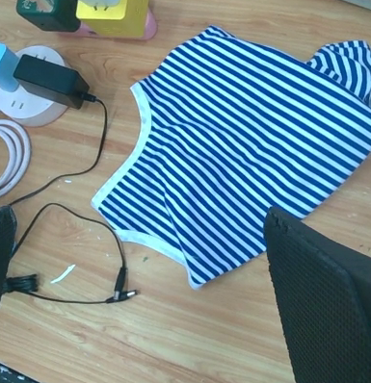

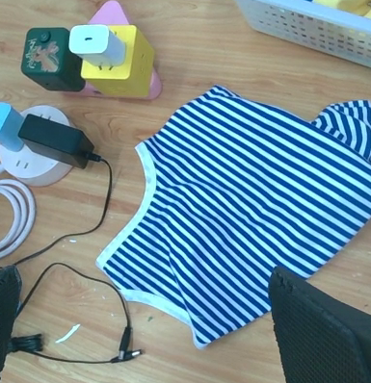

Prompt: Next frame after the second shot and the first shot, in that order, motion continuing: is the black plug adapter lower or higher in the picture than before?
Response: higher

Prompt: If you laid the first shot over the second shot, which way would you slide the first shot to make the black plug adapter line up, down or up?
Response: down

